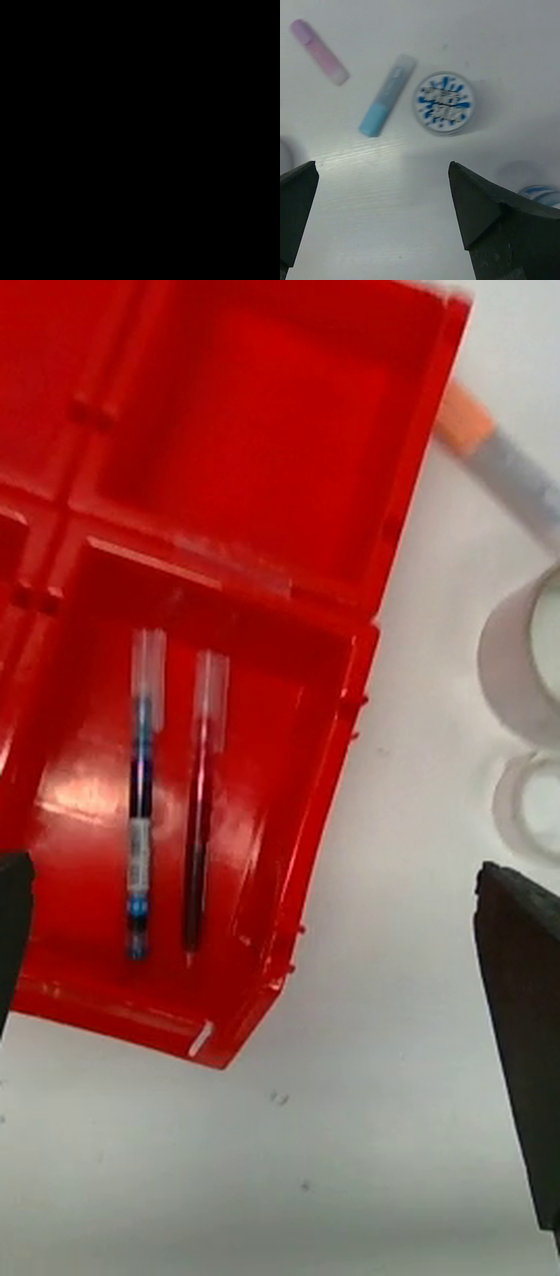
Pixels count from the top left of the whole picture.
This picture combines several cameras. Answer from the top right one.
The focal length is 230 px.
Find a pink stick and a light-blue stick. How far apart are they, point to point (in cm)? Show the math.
Pink stick: pixel (319, 51), depth ≈ 32.3 cm
Light-blue stick: pixel (386, 95), depth ≈ 29.6 cm
Gap in the image plane ≈ 11.7 cm
Depth gap = 32.3 − 29.6 = 2.7 cm
Distance = √(gap in the image plane² + depth gap²) = √(11.7² + 2.7²) = 12.0 cm
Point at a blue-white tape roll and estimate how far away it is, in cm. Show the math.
Pixel: (442, 103)
Opposite edges: (422, 80), (466, 124)
Size in the image = √((466 − 422)² + (124 − 80)²) = 62 px
Real size ≈ 6.2 cm
Depth = focal length × real size ÷ size in the image = 230 × 6.2 ÷ 62 = 23.0 cm
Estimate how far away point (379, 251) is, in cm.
30.7
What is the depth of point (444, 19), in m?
0.30
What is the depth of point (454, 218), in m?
0.29
